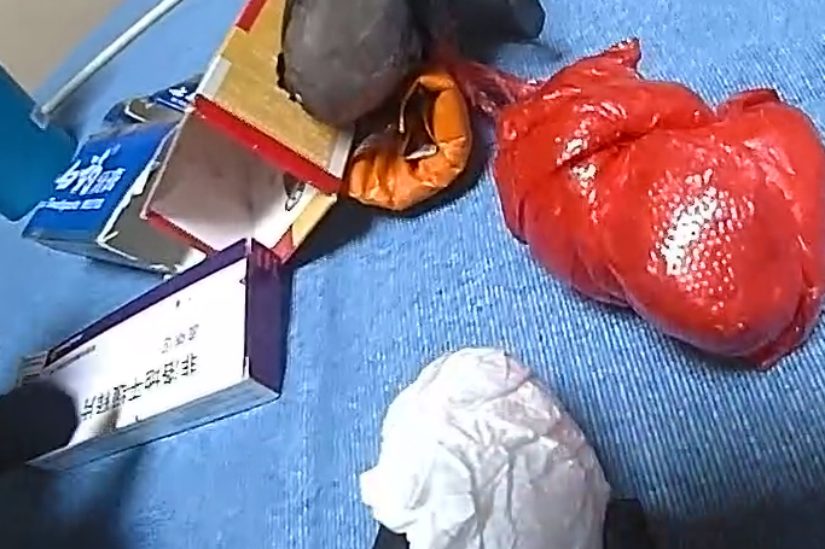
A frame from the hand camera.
Q1. To reach where the red bag @ (677, 217) sits, must the orange bag @ (417, 145) move closer to the camera or farther from the camera?
A1. closer

Q2. Tell me whether the orange bag @ (417, 145) has to head closer to the camera or farther from the camera to reach the crumpled white paper ball.
A2. closer

Q3. Taking the crumpled white paper ball as the fixed target, in which direction, right or left, must the red bag @ (677, 217) travel within the frame?
A3. left

Q4. Is the red bag @ (677, 217) to the right of the orange bag @ (417, 145) or to the left of it, in the image?
A4. right

Q5. Is the orange bag @ (417, 145) too wide to fit in the gripper, which opens to 4 cm?
A5. no

Q6. Toward the crumpled white paper ball in the image: is the orange bag @ (417, 145) moved up or down?
A6. down

Q7. Image-space vertical direction needed to move the crumpled white paper ball onto the red bag @ (677, 217): up or down?
A7. up

